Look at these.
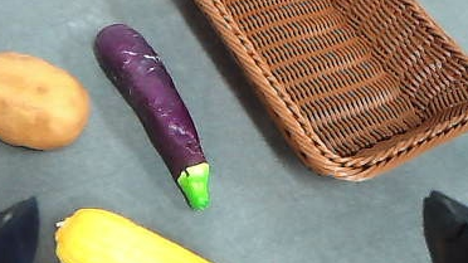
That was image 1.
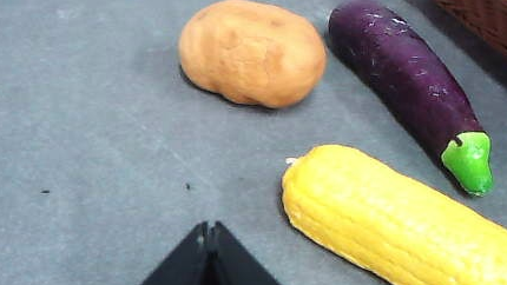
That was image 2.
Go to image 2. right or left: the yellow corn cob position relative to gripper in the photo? right
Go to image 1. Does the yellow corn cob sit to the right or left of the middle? left
